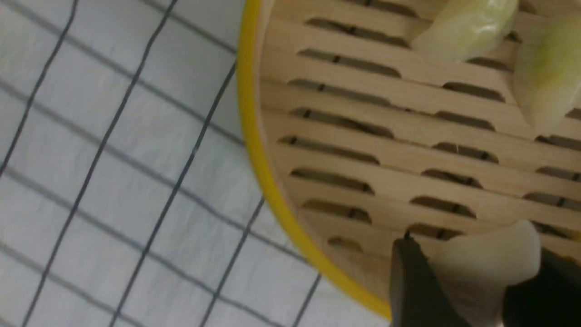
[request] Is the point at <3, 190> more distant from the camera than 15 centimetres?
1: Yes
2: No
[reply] 1
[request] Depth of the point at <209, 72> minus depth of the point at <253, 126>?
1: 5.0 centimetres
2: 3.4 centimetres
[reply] 1
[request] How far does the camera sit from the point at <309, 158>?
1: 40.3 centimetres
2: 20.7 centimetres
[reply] 2
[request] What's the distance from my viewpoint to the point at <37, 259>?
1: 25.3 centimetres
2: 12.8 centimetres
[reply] 1
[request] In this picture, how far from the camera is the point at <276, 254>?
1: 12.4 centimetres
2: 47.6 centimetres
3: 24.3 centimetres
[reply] 3
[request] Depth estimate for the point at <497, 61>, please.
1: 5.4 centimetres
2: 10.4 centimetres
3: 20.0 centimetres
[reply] 3
